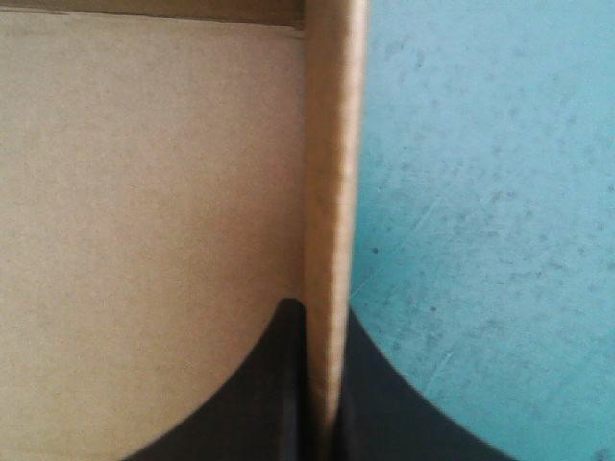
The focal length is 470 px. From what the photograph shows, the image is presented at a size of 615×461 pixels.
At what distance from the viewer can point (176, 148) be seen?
161 mm

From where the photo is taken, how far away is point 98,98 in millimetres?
160

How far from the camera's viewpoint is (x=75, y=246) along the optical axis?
0.168 m

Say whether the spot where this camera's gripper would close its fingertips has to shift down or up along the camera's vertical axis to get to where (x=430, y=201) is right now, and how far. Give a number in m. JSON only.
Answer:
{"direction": "up", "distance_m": 0.035}

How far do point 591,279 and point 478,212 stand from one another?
0.048 meters

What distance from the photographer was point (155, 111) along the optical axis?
6.28 inches

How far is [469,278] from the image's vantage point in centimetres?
17.7

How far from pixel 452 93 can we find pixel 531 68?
28mm

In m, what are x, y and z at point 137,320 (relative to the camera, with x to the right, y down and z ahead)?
(-0.061, 0.040, 0.172)

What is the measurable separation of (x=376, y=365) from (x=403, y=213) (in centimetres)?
9.4

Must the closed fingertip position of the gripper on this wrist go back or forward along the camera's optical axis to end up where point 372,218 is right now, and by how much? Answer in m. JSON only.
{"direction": "forward", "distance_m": 0.053}

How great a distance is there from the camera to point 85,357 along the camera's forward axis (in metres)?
0.175

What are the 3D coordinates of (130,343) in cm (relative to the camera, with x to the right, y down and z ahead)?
(-6.4, 4.9, 17.3)

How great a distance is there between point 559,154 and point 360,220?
74 millimetres

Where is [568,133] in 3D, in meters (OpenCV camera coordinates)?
(0.093, -0.027, 0.170)

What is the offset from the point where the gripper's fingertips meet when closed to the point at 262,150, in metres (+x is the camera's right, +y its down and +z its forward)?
(-0.016, -0.052, 0.038)

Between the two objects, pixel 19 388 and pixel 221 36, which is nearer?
pixel 221 36

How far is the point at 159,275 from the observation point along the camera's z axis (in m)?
0.168

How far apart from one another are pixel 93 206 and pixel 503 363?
0.160 metres

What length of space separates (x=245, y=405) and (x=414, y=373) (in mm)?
124

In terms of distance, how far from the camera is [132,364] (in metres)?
0.175

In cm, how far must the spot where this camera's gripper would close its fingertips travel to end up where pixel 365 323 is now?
6.3

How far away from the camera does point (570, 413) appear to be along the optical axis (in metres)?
0.181

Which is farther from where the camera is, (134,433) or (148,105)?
(134,433)
